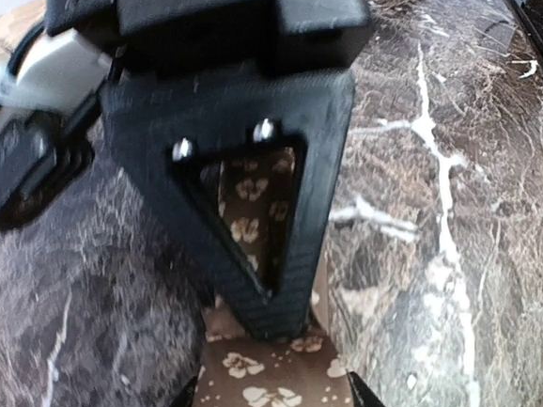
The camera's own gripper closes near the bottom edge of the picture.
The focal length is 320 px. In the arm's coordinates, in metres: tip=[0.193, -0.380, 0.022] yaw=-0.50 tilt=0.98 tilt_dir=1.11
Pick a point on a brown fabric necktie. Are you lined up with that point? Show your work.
Brown fabric necktie: at (263, 391)
Going straight down, the gripper lands at: (275, 389)
Offset right in the picture: about -0.003 m
Offset up in the picture: about -0.001 m
Picture right, in the arm's axes = (cos(yaw), sin(yaw)) = (cos(-0.50), sin(-0.50)) = (0.878, -0.479)
Picture up, in the arm's axes = (-sin(yaw), cos(yaw)) = (0.479, 0.878)
Move = offset right * picture right + offset up * picture up = -0.003 * (0.878, -0.479) + (-0.001) * (0.479, 0.878) = (-0.003, 0.001) m
New position = tip + move = (0.193, -0.380) + (-0.003, 0.001) = (0.190, -0.379) m
Distance to move = sqrt((-0.003)^2 + 0.001^2) = 0.003 m
Lined up (within 0.02 m)? 0.003 < 0.02, so yes
